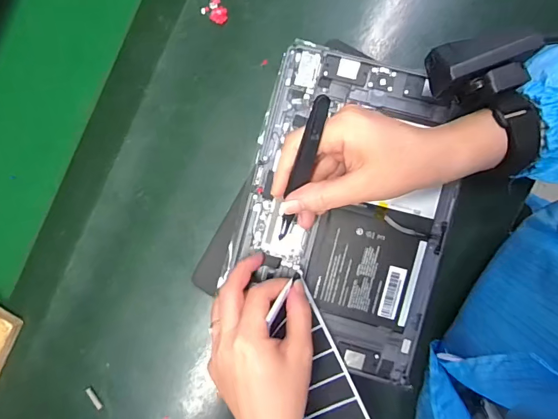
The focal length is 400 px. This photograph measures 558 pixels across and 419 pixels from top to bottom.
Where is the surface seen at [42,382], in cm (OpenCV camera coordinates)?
(-22.6, 16.5, 38.4)

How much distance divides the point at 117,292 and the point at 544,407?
0.340m

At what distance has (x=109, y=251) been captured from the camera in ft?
1.251

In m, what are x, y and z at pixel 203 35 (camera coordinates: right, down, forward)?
(-0.069, -0.161, 0.371)

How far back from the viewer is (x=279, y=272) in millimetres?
343

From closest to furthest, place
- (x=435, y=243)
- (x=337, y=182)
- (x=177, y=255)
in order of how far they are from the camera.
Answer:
1. (x=337, y=182)
2. (x=435, y=243)
3. (x=177, y=255)

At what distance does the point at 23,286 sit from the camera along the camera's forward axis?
394 mm

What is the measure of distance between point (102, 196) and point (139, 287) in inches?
3.66

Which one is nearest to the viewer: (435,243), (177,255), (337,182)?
(337,182)

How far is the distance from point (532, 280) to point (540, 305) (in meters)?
0.020

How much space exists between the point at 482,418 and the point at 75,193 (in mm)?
379

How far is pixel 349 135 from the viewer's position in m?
0.250

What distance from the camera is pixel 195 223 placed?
1.220ft

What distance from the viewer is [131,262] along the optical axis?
381mm

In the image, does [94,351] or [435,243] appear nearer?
[435,243]

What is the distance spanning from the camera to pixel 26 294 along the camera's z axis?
392 mm

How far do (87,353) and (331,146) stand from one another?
306 mm

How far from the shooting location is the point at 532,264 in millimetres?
276

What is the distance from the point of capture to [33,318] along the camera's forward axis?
0.389m

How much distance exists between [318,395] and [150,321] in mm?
169

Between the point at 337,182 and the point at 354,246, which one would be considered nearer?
the point at 337,182

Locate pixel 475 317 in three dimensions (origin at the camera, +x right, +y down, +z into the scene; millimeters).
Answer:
(146, 80, 299)

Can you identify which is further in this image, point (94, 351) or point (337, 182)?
point (94, 351)
